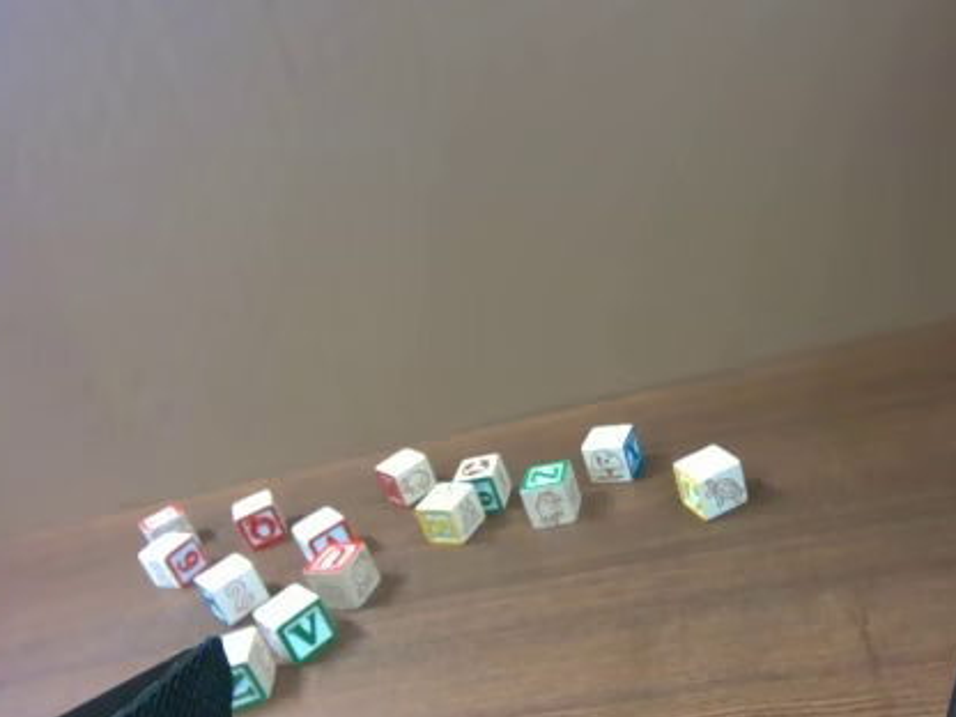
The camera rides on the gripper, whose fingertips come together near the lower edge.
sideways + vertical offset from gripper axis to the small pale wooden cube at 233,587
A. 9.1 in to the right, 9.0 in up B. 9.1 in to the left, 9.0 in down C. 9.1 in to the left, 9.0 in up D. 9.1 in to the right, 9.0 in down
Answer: B
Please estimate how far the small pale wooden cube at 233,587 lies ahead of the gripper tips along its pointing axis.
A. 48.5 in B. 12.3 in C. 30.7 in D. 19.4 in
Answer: B
